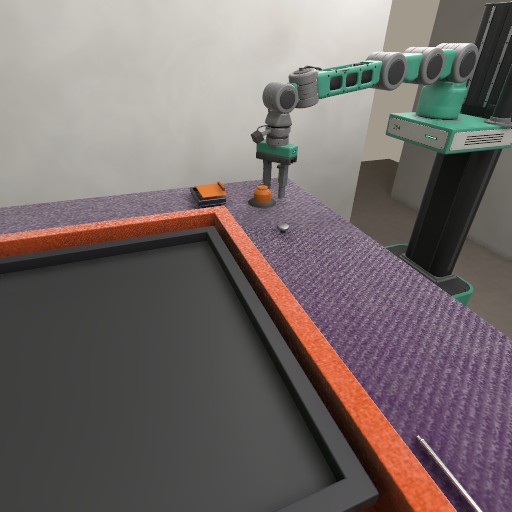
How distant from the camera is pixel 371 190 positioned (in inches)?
128.58

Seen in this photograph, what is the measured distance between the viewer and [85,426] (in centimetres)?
32.4

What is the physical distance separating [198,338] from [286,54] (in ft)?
5.57

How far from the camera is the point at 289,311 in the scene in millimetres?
424

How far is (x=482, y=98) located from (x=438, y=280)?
2.517 ft

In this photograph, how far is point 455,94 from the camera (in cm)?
111.9

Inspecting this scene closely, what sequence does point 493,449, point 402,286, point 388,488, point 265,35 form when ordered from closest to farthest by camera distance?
point 388,488 → point 493,449 → point 402,286 → point 265,35

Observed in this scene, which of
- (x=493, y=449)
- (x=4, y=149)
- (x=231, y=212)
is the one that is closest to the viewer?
(x=493, y=449)

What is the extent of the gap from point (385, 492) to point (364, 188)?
329.7 cm

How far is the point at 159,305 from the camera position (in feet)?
1.56

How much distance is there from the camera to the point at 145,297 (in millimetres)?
490

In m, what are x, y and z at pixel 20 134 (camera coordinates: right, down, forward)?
(-1.018, -0.525, 1.449)

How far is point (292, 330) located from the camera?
398 millimetres

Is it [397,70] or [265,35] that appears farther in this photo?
[265,35]

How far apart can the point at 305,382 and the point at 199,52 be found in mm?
1629

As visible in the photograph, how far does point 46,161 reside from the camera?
5.037 feet

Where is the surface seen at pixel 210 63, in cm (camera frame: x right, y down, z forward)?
(-21.4, -90.7, 157.9)

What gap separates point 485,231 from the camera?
2337 millimetres

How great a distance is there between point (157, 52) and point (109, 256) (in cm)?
128.6

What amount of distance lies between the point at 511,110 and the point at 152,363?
52.41 inches

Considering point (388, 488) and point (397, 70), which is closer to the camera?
point (388, 488)

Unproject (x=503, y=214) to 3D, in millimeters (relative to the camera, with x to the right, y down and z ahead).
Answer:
(1628, -273, 2204)
